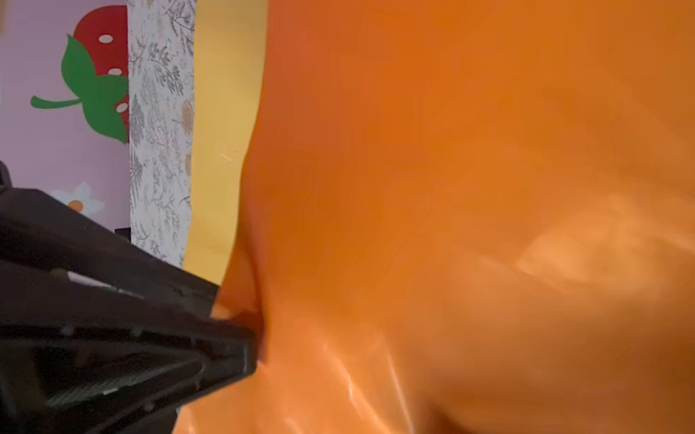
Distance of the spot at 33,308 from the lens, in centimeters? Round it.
11
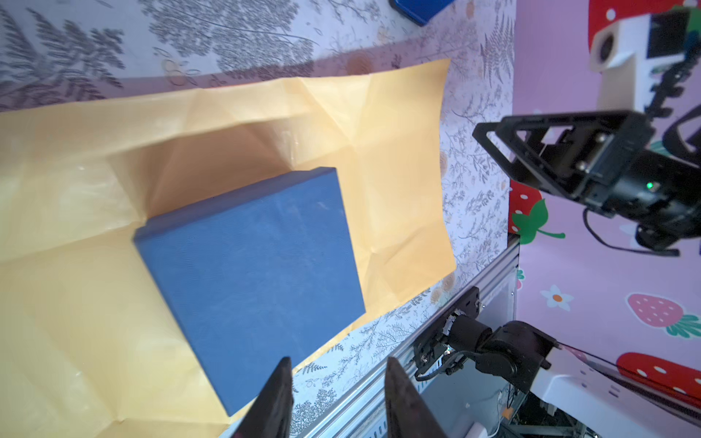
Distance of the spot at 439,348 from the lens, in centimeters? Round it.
45
